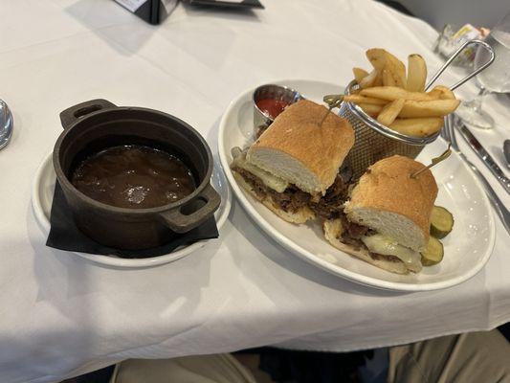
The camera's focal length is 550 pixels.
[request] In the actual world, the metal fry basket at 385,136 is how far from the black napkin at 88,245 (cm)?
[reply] 31.1cm
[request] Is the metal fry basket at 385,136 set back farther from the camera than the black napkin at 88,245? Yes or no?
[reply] yes
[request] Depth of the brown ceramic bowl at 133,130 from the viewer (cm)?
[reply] 46.2cm
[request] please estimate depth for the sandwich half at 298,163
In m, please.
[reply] 0.505m
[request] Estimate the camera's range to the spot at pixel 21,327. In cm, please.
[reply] 40.6cm
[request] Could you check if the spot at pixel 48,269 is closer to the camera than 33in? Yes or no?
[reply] yes
